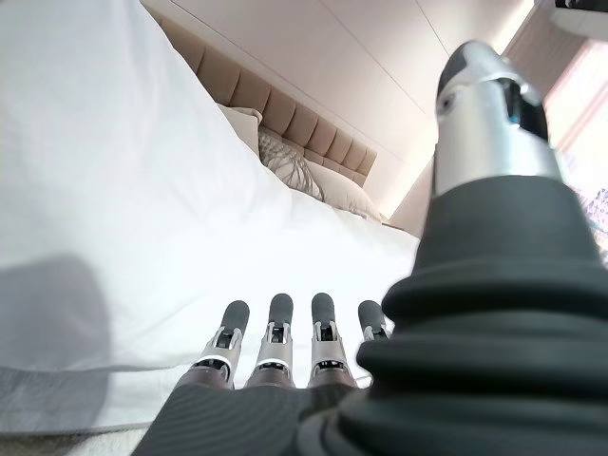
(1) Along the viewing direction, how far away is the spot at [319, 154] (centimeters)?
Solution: 182.4
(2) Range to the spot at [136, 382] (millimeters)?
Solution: 279
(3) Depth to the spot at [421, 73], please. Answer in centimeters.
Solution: 209.1
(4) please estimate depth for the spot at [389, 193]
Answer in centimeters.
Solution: 276.8
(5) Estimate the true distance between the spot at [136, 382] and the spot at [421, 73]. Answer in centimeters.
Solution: 242.3
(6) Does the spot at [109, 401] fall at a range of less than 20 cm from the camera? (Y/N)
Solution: N
